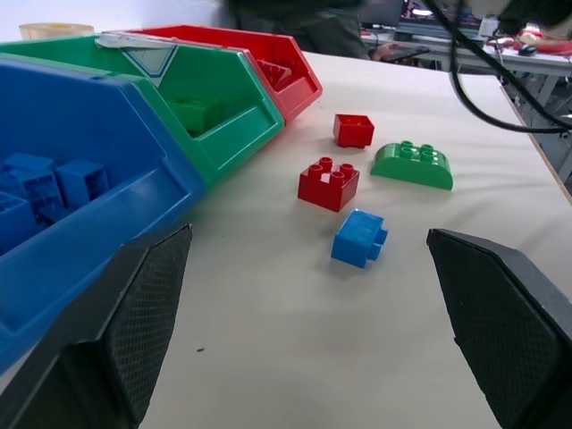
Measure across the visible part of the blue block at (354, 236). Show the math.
Physical size ≈ 2.3 cm
Opposite edges: (339, 231), (381, 246)
Apparent size = √((381 − 339)² + (246 − 231)²) = 45 px
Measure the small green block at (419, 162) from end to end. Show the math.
Physical size ≈ 5.6 cm
Opposite edges: (376, 154), (450, 169)
Apparent size = √((450 − 376)² + (169 − 154)²) = 76 px
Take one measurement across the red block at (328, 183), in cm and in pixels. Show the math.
Physical size ≈ 3.9 cm
Opposite edges: (301, 174), (354, 192)
Apparent size = √((354 − 301)² + (192 − 174)²) = 56 px
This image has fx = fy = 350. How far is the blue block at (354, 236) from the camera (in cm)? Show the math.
Distance = focal length × physical size / apparent size = 350 × 2.3 / 45 = 17.9 cm
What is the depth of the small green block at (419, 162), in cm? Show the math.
Distance = focal length × physical size / apparent size = 350 × 5.6 / 76 = 25.8 cm
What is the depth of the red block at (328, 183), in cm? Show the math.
Distance = focal length × physical size / apparent size = 350 × 3.9 / 56 = 24.4 cm
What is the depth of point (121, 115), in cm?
16.5
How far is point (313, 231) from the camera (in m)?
0.209
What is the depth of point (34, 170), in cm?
17.8
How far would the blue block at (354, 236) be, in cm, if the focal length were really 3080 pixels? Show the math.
Distance = focal length × physical size / apparent size = 3080 × 2.3 / 45 = 157.4 cm
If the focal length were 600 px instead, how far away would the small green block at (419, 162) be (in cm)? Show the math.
Distance = focal length × physical size / apparent size = 600 × 5.6 / 76 = 44.2 cm
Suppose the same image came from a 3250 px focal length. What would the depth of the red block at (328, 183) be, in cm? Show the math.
Distance = focal length × physical size / apparent size = 3250 × 3.9 / 56 = 226.3 cm
